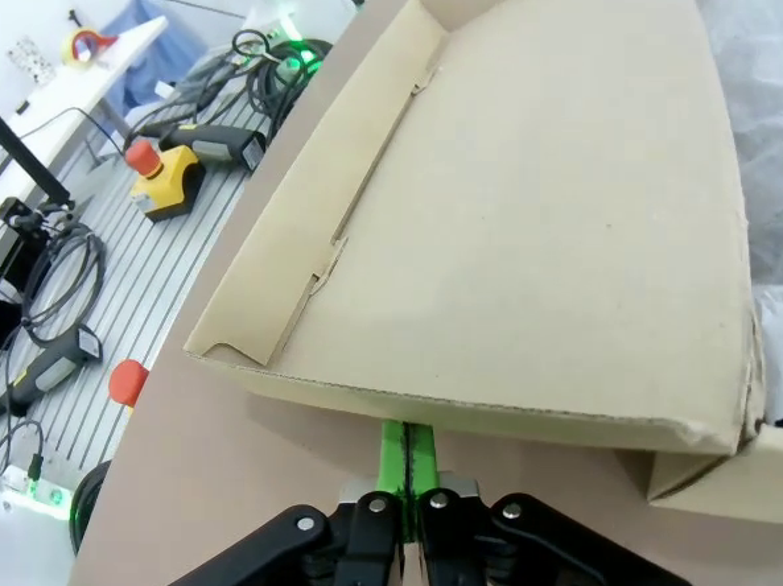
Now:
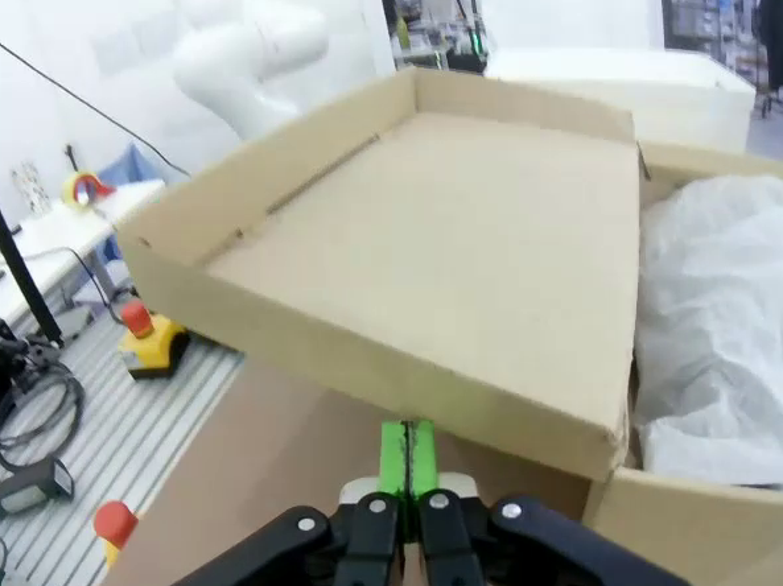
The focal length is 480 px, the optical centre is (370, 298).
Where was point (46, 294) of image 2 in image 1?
[58, 159]
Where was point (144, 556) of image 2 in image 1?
[151, 418]
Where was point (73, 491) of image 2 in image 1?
[101, 353]
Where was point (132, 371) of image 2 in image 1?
[148, 214]
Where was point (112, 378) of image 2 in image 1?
[131, 225]
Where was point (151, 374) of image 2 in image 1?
[168, 213]
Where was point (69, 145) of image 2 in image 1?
[72, 10]
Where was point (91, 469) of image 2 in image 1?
[117, 325]
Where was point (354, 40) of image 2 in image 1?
out of view
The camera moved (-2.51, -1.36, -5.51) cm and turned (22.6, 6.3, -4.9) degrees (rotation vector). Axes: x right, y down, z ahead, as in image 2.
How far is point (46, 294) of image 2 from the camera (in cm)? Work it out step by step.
Match in image 1: (58, 159)
Lens distortion: too large to triangulate
Depth by eye ~ 74.8 cm
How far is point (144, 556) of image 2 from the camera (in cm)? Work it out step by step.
Match in image 1: (151, 418)
Lens distortion: too large to triangulate
Depth by eye ~ 27.4 cm
